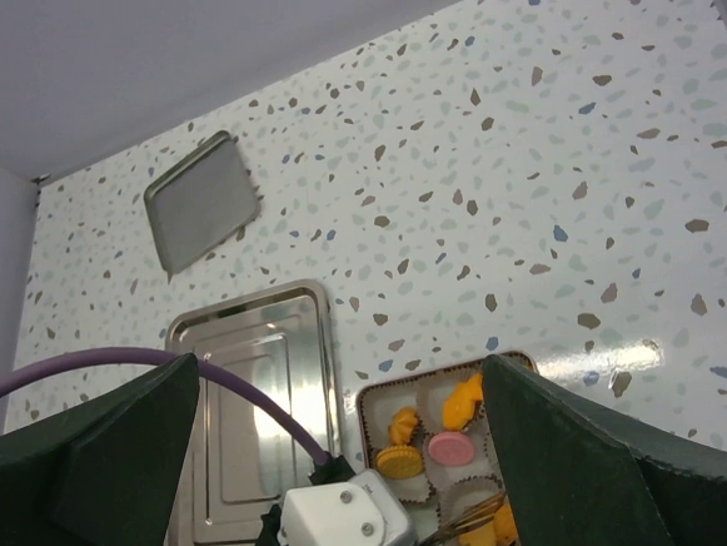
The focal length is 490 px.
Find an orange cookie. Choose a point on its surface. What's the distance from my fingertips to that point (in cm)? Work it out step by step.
Where the fingertips would meet: pixel (339, 367), depth ≈ 14.9 cm
Orange cookie: pixel (397, 462), depth ≈ 48.8 cm
Ahead = object depth - fingertip depth = 48.8 - 14.9 = 33.9 cm
Right of the fingertips ≈ 5.4 cm
Down from the fingertips ≈ 13.5 cm
Straight-line distance = sqrt(ahead^2 + right^2 + down^2) = sqrt(33.9^2 + 5.4^2 + 13.5^2) = 36.9 cm
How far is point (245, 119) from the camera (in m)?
0.780
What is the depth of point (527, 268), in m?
0.529
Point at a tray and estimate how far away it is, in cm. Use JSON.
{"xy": [268, 337], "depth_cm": 64.3}
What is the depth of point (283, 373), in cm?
61.8
